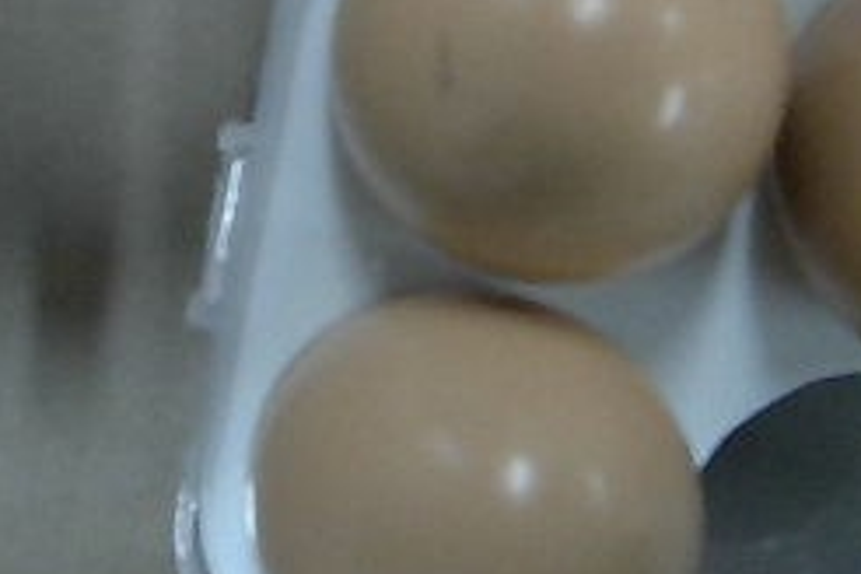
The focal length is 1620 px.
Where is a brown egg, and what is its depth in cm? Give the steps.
Pixel: (474, 481)
Edge pixels: (257, 512), (701, 512)
Span in the image = 701 - 257 = 444 px
Real span ~ 4.2 cm
Distance from the camera = focal length * real span / span in the image = 1620 * 4.2 / 444 = 15.3 cm
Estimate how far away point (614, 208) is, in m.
0.143
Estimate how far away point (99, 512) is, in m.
0.208
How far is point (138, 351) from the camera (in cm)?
20.6
